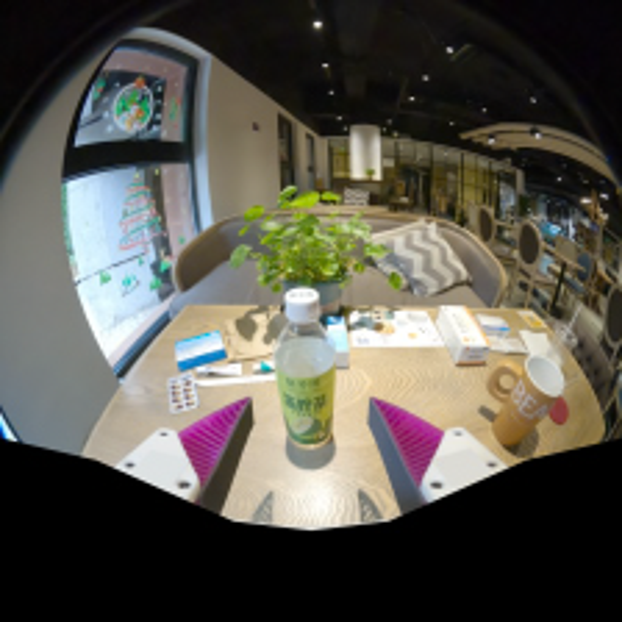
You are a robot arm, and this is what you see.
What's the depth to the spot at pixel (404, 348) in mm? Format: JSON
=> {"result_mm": 470}
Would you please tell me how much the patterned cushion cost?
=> I can't tell the cushion's price from the photo.
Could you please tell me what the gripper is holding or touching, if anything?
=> Nothing, as far as I can see.
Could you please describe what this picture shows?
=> A gripper with two magenta-lined fingers faces a bottle on a wooden table with a leafy plant, a mug and small packages, in a café-like room with a sofa and a large window.
